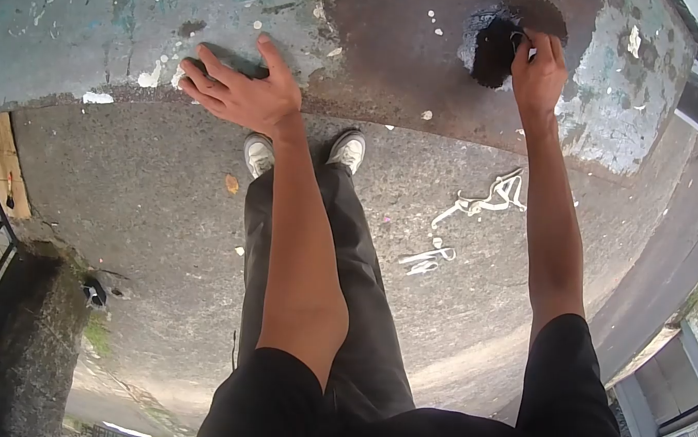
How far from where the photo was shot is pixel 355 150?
1022mm

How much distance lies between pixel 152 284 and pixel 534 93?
1.680m

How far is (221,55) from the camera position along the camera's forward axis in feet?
1.094

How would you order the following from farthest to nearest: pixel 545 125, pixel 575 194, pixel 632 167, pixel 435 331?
1. pixel 435 331
2. pixel 575 194
3. pixel 632 167
4. pixel 545 125

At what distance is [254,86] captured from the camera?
0.342 metres

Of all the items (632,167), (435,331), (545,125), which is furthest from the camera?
(435,331)

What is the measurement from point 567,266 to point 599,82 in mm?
388

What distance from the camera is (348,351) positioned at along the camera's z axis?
56.1cm

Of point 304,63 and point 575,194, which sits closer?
point 304,63

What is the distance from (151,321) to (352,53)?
1.877 meters

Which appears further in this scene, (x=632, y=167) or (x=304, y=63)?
(x=632, y=167)

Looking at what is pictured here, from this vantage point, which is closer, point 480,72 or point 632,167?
point 480,72

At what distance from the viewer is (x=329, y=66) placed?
1.206ft

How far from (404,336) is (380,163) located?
1.371 m

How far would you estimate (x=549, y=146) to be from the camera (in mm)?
340

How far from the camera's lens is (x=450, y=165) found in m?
1.162

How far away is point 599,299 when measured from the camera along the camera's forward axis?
291.9 centimetres

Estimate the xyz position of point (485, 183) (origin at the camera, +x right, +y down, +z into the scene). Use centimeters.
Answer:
(57.7, -14.9, 125.6)

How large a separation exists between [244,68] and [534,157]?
0.387m

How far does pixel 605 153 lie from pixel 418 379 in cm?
285.9

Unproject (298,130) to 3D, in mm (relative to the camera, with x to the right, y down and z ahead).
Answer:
(-61, -104, 365)

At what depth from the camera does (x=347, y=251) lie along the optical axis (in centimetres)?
73.3

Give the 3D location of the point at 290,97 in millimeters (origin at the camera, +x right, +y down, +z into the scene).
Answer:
(-73, -148, 365)
